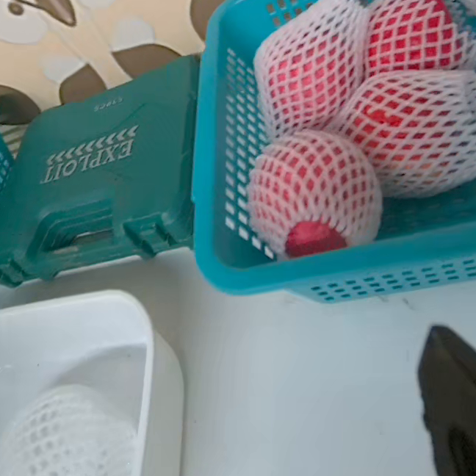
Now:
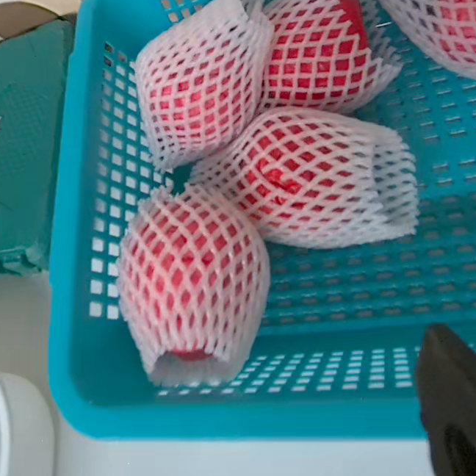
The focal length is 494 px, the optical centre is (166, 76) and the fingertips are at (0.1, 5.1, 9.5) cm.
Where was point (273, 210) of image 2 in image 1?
[379, 143]
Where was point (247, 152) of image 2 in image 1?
[353, 106]
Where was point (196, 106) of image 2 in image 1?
[308, 76]
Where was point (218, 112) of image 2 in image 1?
[327, 81]
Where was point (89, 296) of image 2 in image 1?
[225, 214]
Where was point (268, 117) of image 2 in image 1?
[370, 80]
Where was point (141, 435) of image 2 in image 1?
[278, 281]
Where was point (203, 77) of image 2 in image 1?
[313, 50]
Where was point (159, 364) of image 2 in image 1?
[288, 241]
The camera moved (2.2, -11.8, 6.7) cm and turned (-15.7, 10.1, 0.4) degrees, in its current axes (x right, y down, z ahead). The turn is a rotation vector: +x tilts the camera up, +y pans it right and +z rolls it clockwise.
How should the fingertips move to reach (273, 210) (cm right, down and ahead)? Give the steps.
Same point in image 1: (379, 143)
Lens distortion: small
With the camera's turn undone = (379, 143) rotated by (15.7, -10.1, -0.4) degrees = (282, 5)
Shift in y = 5 − 210 = -205 px
Pixels from centre = 5 − 76 = -71 px
Depth = (focal length × move down − pixels from centre × move ahead) ÷ shift = (494 × (-11.8) − (-71) × 6.7) ÷ (-205) = (-5829.2 − (-475.7)) ÷ (-205) = -5353.5 ÷ (-205) = 26.1 cm
Right of the camera ≈ 5.7 cm
Down from the camera ≈ 6.6 cm
From the fingertips = (right, down, depth) − fingertips = (5.7, 6.6, 26.1) − (0.1, 5.1, 9.5) = (5.6, 1.5, 16.6) cm
Between the fingers? no
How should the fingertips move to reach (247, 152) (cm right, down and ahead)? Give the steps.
Same point in image 1: (353, 106)
Lens distortion: small
With the camera's turn undone = (353, 106) rotated by (15.7, -10.1, -0.4) degrees = (261, -30)
Shift in y = -30 − 152 = -182 px
Pixels from centre = -30 − 76 = -106 px
Depth = (focal length × move down − pixels from centre × move ahead) ÷ shift = (494 × (-11.8) − (-106) × 6.7) ÷ (-182) = (-5829.2 − (-710.2)) ÷ (-182) = -5119 ÷ (-182) = 28.1 cm
Right of the camera ≈ 4.6 cm
Down from the camera ≈ 4.0 cm
From the fingertips = (right, down, depth) − fingertips = (4.6, 4.0, 28.1) − (0.1, 5.1, 9.5) = (4.5, -1.1, 18.6) cm
Between the fingers? no
